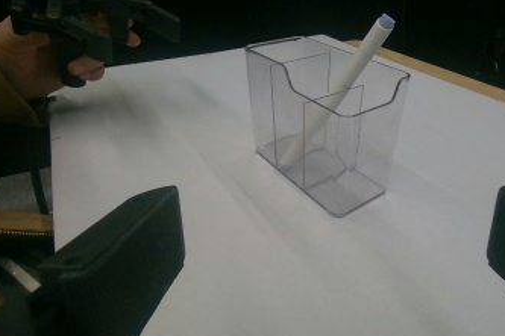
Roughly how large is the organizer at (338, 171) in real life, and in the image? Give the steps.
Physical size ≈ 12.1 cm
Edge pixels: (301, 188), (332, 46)
Apparent size = √((332 - 301)² + (188 - 46)²) = 145 px
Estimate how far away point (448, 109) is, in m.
0.414
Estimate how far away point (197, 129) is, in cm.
36.7
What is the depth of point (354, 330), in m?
0.182
